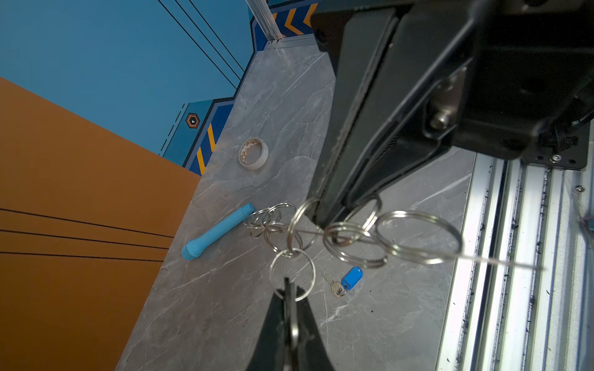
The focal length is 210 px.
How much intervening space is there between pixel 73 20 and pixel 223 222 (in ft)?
1.627

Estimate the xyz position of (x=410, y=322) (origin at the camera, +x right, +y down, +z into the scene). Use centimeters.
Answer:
(20.7, 22.5, 35.5)

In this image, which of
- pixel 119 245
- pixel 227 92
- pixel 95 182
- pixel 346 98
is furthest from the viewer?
pixel 227 92

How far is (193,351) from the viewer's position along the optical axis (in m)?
0.512

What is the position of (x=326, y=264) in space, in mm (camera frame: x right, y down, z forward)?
(79, 164, 444)

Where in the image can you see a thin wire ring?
(292, 273)

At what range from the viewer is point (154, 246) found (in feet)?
2.058

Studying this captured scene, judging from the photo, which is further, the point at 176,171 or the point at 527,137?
the point at 176,171

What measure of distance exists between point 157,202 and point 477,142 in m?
0.702

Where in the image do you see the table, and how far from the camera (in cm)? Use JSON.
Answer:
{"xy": [384, 315], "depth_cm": 37.4}

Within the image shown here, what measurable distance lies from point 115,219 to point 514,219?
839 millimetres

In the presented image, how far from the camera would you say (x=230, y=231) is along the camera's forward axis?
583mm

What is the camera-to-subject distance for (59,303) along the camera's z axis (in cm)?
47.3

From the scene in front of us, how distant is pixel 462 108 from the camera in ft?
0.294

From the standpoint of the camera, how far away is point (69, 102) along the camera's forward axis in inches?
16.78

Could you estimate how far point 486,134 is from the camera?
9.1 centimetres

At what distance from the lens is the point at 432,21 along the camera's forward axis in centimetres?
6.6

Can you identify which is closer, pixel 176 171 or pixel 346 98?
pixel 346 98
